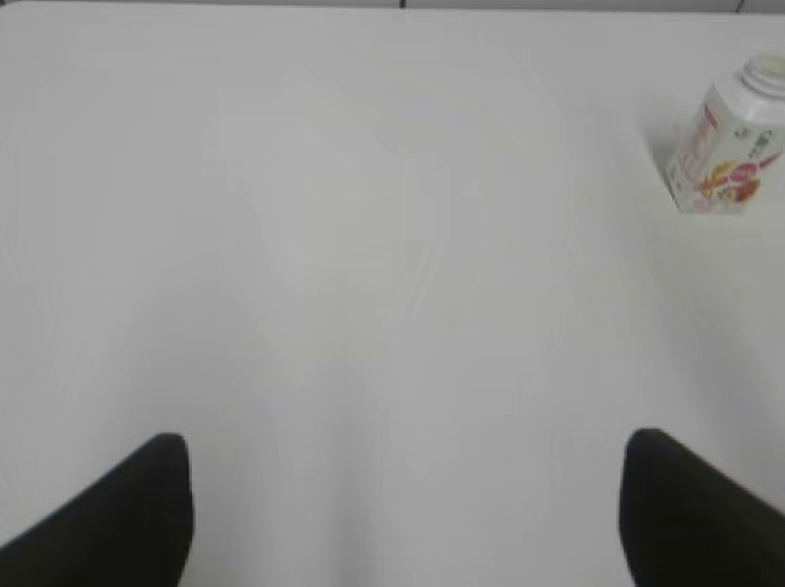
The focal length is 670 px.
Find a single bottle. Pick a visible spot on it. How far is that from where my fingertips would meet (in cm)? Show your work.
Where the fingertips would meet: at (408, 467), depth ≈ 12.0 cm
Single bottle: at (733, 155), depth ≈ 40.9 cm
Ahead = object depth − fingertip depth = 40.9 − 12.0 = 28.9 cm
Right of the fingertips ≈ 20.3 cm
Down from the fingertips ≈ -11.2 cm
Distance = √(ahead² + right² + down²) = √(28.9² + 20.3² + (-11.2)²) = 37.1 cm
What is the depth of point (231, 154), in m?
0.465
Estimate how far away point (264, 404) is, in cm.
34.9
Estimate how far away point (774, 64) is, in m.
0.387
